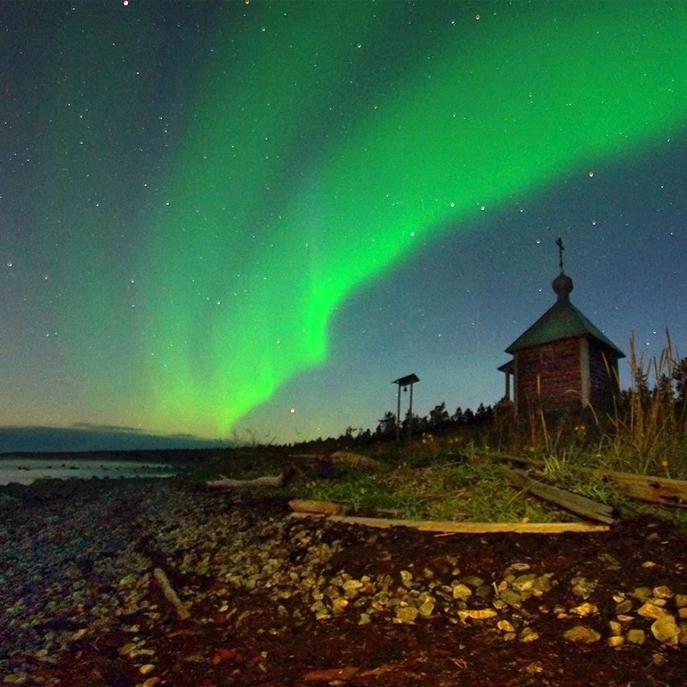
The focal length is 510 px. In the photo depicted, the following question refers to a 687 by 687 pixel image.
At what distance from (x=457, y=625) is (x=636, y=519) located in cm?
313

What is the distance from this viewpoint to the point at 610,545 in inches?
224

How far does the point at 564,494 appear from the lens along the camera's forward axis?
6957mm

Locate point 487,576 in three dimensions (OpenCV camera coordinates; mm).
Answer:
(1508, 2433, 5367)

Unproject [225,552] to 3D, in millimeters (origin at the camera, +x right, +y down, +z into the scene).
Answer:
(-1701, 3020, 7434)

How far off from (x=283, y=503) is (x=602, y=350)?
23352 mm

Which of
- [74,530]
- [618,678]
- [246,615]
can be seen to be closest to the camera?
[618,678]

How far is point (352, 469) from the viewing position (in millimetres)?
12195

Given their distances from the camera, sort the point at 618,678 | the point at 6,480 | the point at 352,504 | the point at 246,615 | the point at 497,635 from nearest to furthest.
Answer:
the point at 618,678
the point at 497,635
the point at 246,615
the point at 352,504
the point at 6,480

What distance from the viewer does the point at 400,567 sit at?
579 cm

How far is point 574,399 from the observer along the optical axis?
26.0 meters

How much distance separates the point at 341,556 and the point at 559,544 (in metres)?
2.57

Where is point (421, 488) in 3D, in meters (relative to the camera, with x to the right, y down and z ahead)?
(1.28, 2.38, 8.41)

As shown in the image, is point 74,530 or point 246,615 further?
point 74,530

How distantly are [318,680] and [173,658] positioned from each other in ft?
4.98

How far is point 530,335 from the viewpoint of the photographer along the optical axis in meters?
28.1

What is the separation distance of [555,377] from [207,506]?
68.0 ft

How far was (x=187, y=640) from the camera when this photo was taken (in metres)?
5.02

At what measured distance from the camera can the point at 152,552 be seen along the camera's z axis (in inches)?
325

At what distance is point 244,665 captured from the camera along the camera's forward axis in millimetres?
4402

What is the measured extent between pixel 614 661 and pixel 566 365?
949 inches

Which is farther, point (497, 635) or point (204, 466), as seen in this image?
point (204, 466)

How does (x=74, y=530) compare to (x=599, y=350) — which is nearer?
(x=74, y=530)
